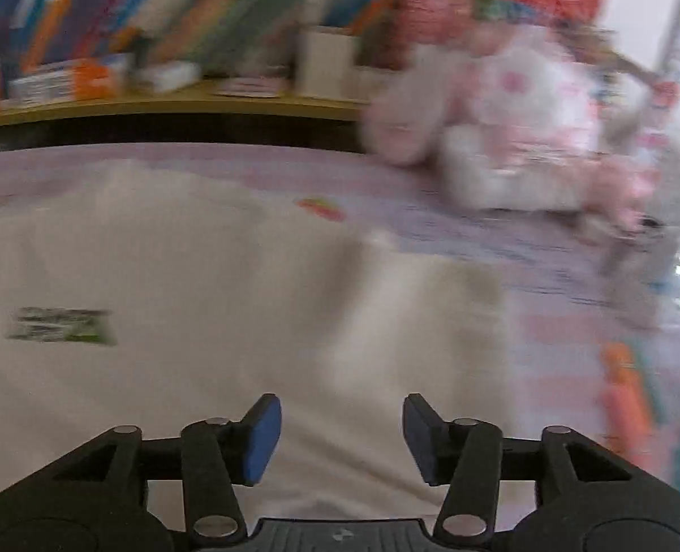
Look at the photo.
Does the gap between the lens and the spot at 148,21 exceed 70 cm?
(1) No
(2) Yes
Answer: (1)
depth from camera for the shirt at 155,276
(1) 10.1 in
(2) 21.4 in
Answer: (1)
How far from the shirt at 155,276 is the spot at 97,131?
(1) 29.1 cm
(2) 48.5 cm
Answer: (1)
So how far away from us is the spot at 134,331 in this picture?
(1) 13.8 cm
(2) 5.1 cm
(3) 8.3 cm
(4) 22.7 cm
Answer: (4)
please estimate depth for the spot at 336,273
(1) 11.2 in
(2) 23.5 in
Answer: (1)
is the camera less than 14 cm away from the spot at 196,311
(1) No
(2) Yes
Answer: (1)
